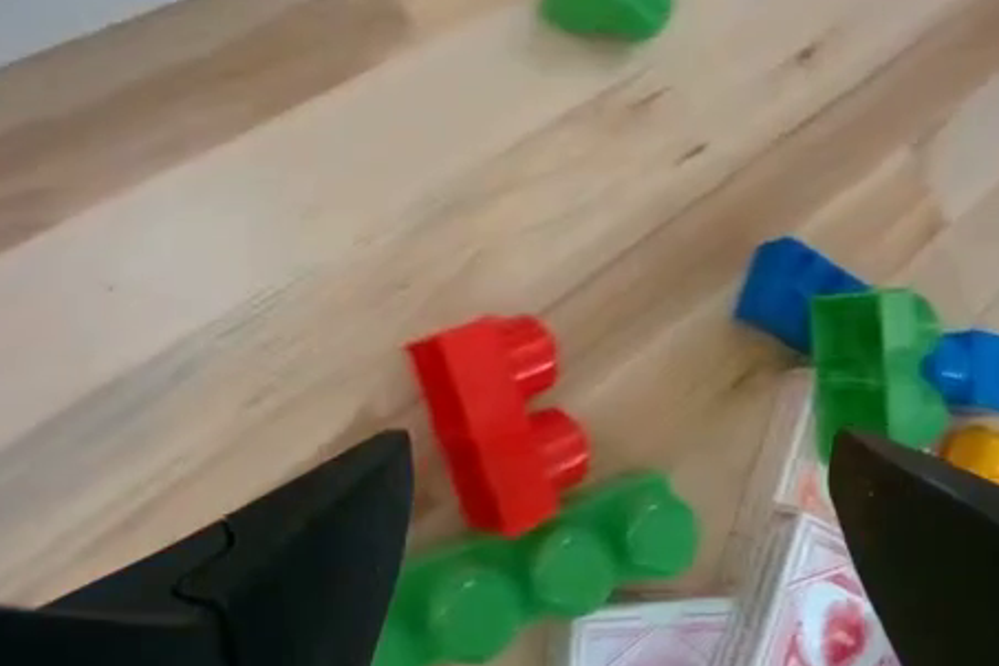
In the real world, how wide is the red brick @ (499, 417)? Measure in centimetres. 3.8 cm.
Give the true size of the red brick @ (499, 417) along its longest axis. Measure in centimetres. 6.3 cm.
